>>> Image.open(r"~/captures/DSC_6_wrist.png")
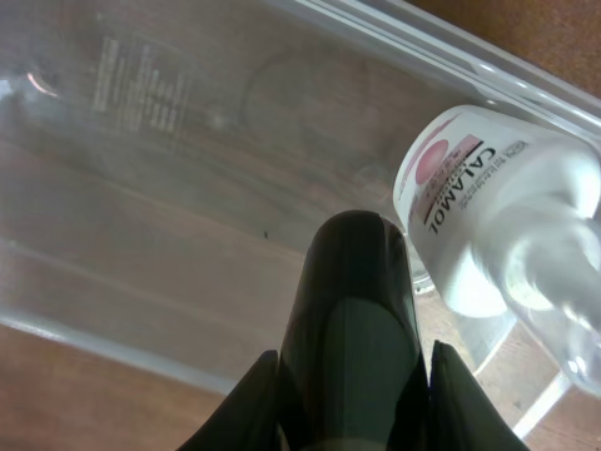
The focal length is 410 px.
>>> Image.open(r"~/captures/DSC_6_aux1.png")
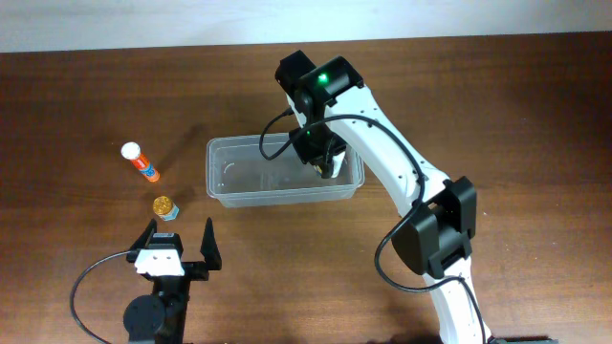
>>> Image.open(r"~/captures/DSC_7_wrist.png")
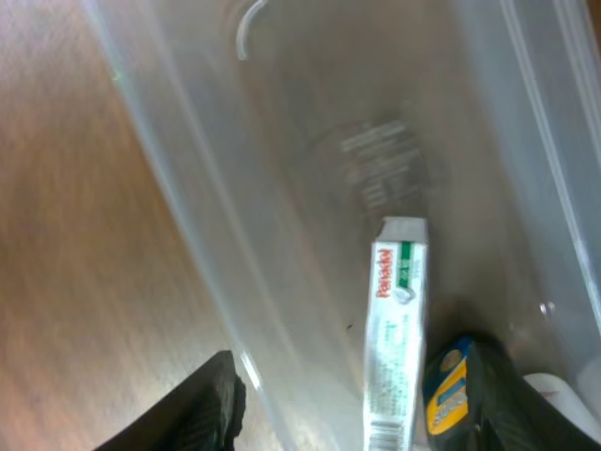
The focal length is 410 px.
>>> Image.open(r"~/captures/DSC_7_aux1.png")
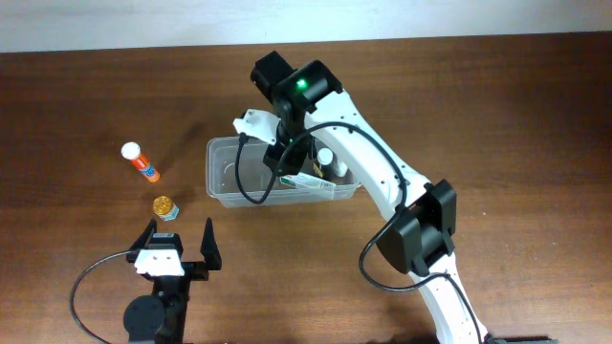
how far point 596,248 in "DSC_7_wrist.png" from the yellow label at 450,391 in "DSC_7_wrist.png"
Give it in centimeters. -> Roughly 11.3cm.
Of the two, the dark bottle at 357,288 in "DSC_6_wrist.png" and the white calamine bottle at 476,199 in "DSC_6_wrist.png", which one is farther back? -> The white calamine bottle, by depth.
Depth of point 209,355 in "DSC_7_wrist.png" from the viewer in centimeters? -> Somewhere near 26.8cm.
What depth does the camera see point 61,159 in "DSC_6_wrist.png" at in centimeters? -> Maybe 22.7cm.
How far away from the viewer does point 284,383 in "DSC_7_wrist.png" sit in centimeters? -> 26.1cm, roughly.
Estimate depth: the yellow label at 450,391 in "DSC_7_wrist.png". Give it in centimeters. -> Estimated at 18.8cm.
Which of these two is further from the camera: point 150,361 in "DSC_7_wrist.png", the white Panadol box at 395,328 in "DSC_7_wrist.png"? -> Point 150,361 in "DSC_7_wrist.png" is the farther one.
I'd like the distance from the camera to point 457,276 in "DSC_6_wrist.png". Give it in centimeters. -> That's 12.2cm.
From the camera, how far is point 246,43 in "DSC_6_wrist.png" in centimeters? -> It's 19.5cm away.
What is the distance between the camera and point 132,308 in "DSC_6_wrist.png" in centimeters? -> Looks like 26.2cm.
